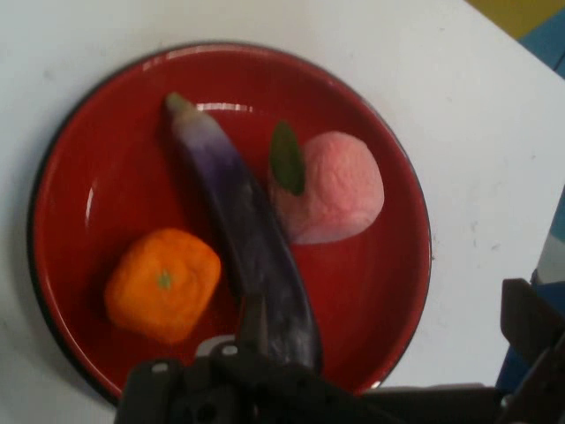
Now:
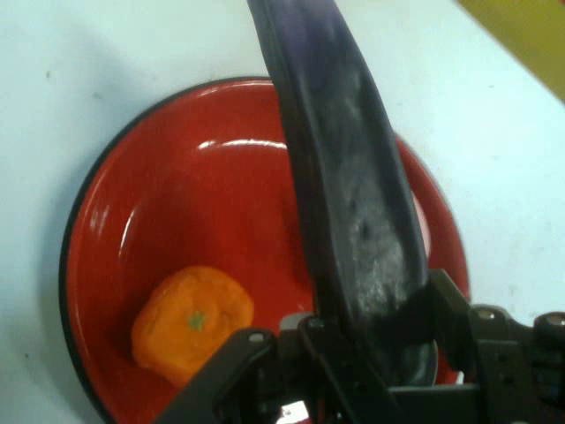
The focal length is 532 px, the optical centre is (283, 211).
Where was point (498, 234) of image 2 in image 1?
[455, 175]
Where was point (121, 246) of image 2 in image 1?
[87, 216]
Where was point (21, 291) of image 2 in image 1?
out of view
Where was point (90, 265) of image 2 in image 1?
[58, 237]
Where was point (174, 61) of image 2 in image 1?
[122, 31]
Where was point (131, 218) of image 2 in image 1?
[94, 189]
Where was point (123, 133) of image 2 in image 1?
[75, 107]
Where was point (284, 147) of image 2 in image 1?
[240, 108]
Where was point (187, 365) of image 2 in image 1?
[160, 321]
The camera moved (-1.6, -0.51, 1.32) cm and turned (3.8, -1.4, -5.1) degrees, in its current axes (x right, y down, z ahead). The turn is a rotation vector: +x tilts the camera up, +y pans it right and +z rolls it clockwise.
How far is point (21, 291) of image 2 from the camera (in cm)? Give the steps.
Match in image 1: out of view, so can't triangulate
Depth by eye ≈ 28.4 cm
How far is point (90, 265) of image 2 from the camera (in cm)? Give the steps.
Match in image 1: (58, 237)
Lens distortion: small
Without the rotation = (58, 237) rotated by (-3.8, 1.4, 5.1) degrees = (69, 253)
Parallax in x = 69 - 90 = -21 px
Pixels from centre = 69 - 283 = -214 px
Depth = (focal length · move right - pixels from centre · move ahead) / parallax = (532 · (-1.6) - (-214) · 1.32) / (-21) = (-851.2 - (-282.48)) / (-21) = -568.72 / (-21) = 27.1 cm
